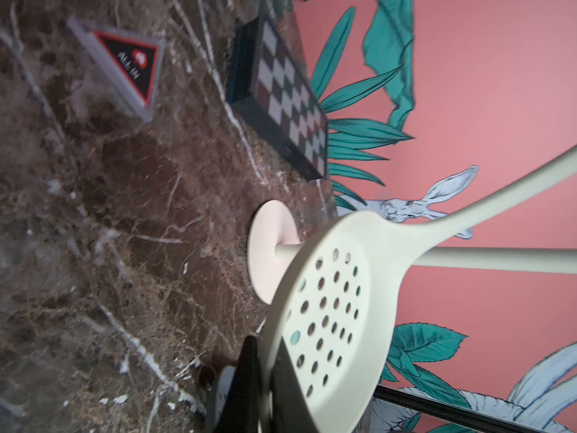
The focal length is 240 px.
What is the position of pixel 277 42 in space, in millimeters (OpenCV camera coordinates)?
(-16, -221, 323)

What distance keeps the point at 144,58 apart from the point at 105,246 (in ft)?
0.47

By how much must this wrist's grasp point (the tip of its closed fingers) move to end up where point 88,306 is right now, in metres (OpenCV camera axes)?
(-0.121, 0.007, 0.050)

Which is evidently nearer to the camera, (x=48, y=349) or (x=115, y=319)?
(x=48, y=349)

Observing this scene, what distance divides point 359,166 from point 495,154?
0.827 feet

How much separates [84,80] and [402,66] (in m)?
0.53

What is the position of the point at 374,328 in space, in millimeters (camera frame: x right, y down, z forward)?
(48, 59, 145)

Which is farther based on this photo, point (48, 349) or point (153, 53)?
point (153, 53)

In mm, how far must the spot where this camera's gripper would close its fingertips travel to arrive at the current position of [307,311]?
23

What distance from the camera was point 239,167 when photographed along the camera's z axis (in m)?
0.29

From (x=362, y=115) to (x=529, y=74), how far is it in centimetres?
26.3

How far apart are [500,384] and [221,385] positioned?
88.9 centimetres

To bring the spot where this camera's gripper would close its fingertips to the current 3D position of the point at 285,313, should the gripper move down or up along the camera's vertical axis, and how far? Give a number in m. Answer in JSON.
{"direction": "up", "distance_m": 0.019}

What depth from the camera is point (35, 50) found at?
0.417 feet

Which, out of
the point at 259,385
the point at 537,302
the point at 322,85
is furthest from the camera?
the point at 537,302

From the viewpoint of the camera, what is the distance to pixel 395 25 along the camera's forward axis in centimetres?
46.7

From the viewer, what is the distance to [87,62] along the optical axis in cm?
15.1

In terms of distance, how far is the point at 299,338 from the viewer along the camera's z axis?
0.11 meters

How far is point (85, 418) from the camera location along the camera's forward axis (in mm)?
143

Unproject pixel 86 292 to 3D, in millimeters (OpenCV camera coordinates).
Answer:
(-132, 46, 146)

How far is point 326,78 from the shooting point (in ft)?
1.79

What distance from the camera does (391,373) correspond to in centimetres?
90.3

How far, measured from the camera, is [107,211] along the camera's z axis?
6.26 inches

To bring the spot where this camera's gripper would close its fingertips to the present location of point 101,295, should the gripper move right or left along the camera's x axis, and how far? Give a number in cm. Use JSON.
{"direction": "left", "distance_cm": 11.7}

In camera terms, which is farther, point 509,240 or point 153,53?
point 509,240

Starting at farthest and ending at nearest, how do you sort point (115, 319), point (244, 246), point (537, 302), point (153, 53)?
point (537, 302), point (244, 246), point (153, 53), point (115, 319)

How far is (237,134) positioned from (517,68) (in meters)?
0.49
